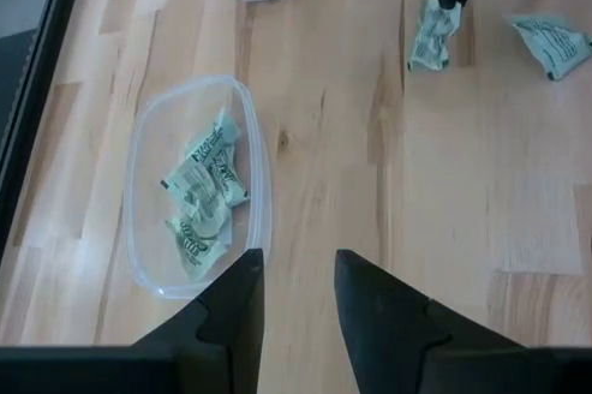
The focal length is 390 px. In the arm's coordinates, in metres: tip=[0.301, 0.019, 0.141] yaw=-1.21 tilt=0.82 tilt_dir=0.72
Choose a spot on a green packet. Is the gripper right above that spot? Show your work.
Green packet: at (562, 46)
Spot straight below the gripper: (366, 316)
Gap right in the image ≈ 0.128 m
Gap up in the image ≈ 0.138 m
Image right, in the arm's axes = (cos(yaw), sin(yaw)) = (cos(-1.21), sin(-1.21)) = (0.353, -0.936)
Image up, in the arm's axes = (-sin(yaw), cos(yaw)) = (0.936, 0.353)
Move = gap right × image right + gap up × image up = 0.128 × (0.353, -0.936) + 0.138 × (0.936, 0.353) = (0.174, -0.071) m
Target = tip + move = (0.301, 0.019) + (0.174, -0.071) = (0.475, -0.052) m
Distance to move = √(0.174² + (-0.071)²) = 0.188 m
Lined up (within 0.02 m)? 0.188 ≥ 0.02, so no
